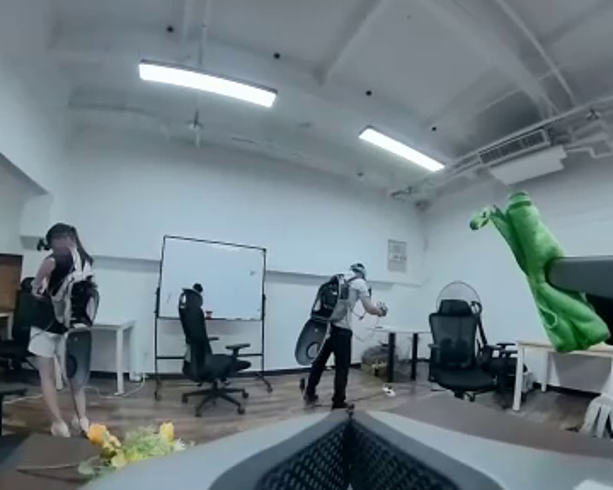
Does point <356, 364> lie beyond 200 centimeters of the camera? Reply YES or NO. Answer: YES.
